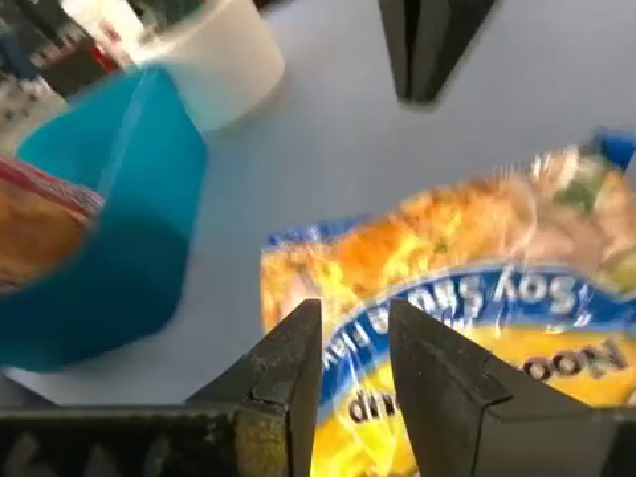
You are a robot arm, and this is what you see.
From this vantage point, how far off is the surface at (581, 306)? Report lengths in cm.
Depth: 10.8 centimeters.
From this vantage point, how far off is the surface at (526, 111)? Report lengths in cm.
Depth: 20.1 centimeters.
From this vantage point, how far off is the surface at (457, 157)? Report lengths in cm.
Depth: 20.3 centimeters.
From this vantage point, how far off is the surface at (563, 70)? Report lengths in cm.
Depth: 20.7 centimeters.
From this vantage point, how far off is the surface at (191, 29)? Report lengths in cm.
Depth: 27.9 centimeters.
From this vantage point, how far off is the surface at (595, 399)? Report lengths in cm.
Depth: 9.6 centimeters.
